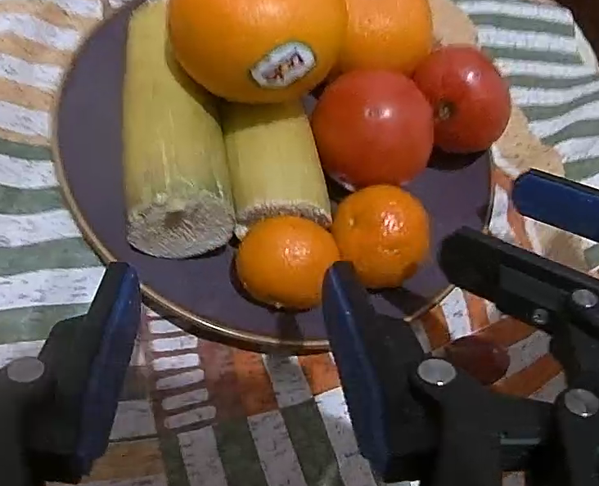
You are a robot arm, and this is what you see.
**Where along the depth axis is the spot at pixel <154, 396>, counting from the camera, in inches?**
6.3

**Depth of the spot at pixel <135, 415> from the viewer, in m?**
0.156

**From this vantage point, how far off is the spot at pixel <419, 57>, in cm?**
20.7

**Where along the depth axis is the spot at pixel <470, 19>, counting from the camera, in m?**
0.290

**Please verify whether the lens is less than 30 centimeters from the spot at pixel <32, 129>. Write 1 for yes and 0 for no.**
1

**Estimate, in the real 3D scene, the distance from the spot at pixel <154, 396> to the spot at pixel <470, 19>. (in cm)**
28.2

